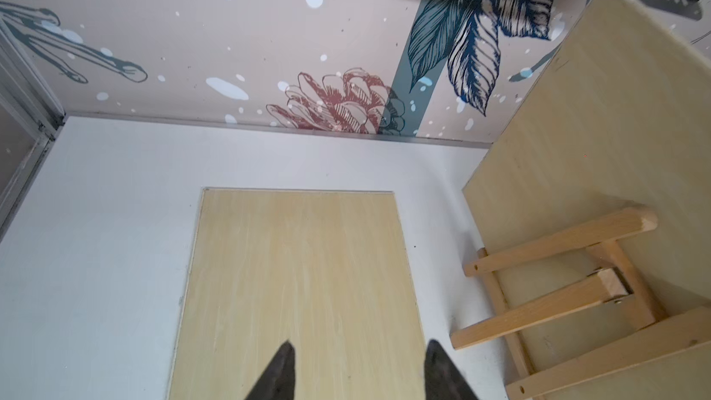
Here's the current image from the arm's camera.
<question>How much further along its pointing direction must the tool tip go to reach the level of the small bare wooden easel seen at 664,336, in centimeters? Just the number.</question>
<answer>7.3</answer>
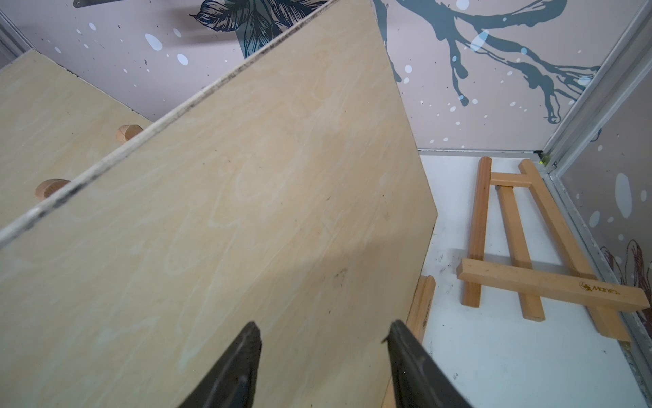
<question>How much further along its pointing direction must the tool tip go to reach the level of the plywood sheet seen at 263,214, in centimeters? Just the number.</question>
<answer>5.3</answer>
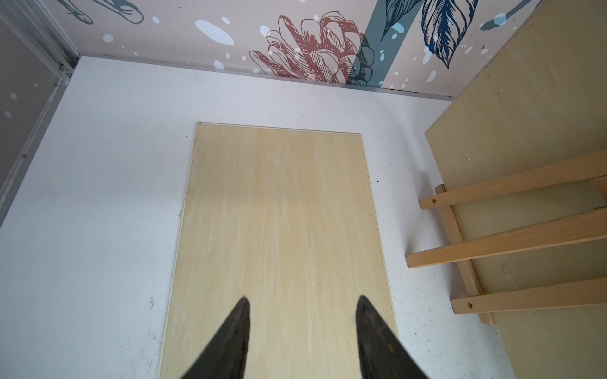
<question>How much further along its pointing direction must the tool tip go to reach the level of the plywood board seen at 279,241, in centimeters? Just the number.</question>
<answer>17.5</answer>
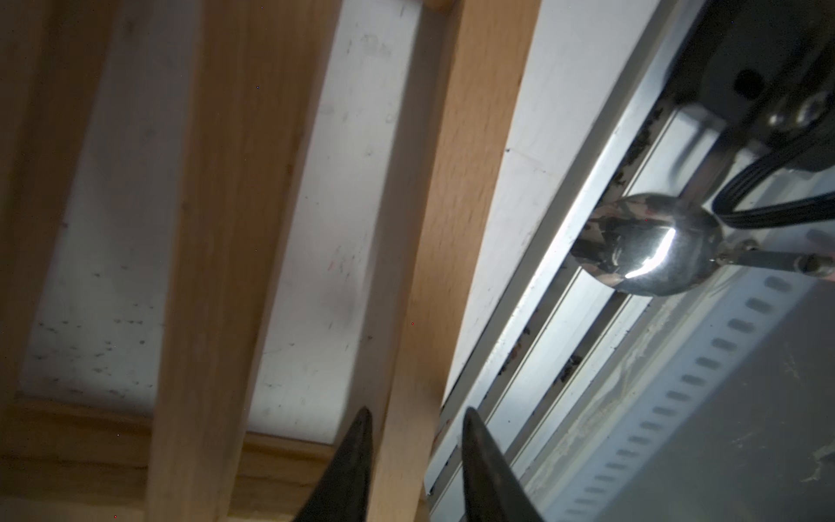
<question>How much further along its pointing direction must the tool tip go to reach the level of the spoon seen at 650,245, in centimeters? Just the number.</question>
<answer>3.7</answer>
